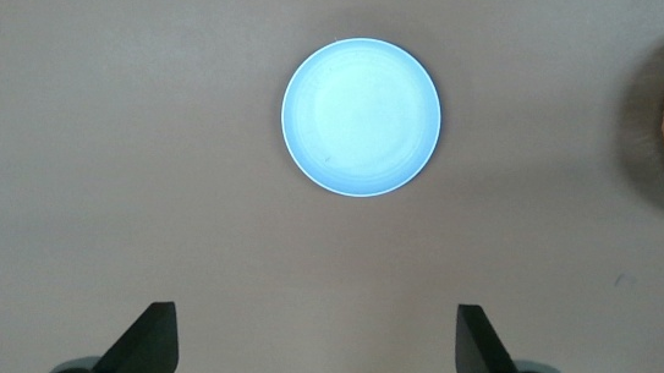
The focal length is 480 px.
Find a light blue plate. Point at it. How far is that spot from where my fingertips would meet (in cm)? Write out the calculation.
Where the fingertips would meet: at (316, 332), depth ≈ 16.4 cm
Light blue plate: at (360, 104), depth ≈ 61.2 cm
Ahead = object depth − fingertip depth = 61.2 − 16.4 = 44.8 cm
Right of the fingertips ≈ 2.8 cm
Down from the fingertips ≈ -12.5 cm
Distance = √(ahead² + right² + down²) = √(44.8² + 2.8² + (-12.5)²) = 46.6 cm
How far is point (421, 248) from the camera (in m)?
0.651
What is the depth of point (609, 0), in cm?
58.0
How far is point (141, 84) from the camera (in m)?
0.630
